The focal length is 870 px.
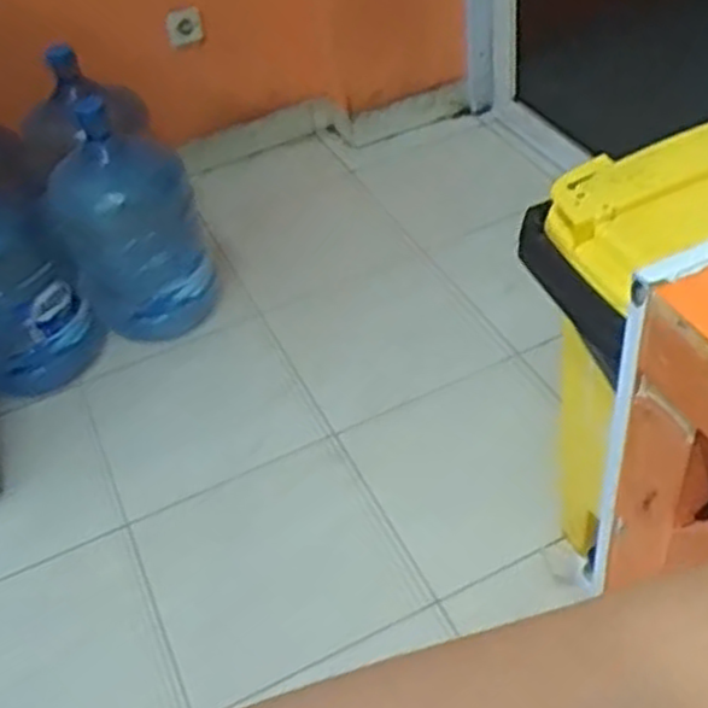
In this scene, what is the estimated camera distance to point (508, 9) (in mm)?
1961

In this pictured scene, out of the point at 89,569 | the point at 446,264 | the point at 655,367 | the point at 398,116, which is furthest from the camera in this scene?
the point at 398,116

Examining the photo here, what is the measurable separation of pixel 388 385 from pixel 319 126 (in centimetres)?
90.5

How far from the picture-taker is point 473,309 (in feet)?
6.097

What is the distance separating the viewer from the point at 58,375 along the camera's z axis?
1763mm

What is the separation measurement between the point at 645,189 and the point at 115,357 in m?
1.188

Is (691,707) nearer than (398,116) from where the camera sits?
Yes

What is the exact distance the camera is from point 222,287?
5.803 ft

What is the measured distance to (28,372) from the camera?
1.732 m

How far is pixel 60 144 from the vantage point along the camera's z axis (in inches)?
71.73

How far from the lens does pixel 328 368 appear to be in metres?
1.718

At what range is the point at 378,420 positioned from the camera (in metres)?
1.604

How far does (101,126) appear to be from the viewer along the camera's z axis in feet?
5.787

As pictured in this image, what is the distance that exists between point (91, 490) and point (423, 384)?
0.649 metres

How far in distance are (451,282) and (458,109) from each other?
558 mm

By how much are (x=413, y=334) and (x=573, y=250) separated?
86.9 centimetres

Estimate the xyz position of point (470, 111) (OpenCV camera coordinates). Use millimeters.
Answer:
(301, -622, 2238)

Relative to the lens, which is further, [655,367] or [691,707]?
[655,367]

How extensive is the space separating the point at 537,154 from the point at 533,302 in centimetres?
40.6

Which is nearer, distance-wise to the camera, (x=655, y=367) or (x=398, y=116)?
(x=655, y=367)

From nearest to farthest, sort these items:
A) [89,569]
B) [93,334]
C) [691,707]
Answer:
1. [691,707]
2. [89,569]
3. [93,334]

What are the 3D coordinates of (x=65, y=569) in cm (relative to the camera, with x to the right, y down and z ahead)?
(-49.0, 36.8, 148.6)

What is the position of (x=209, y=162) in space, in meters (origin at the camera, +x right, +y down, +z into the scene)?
(-0.352, -0.467, 2.143)
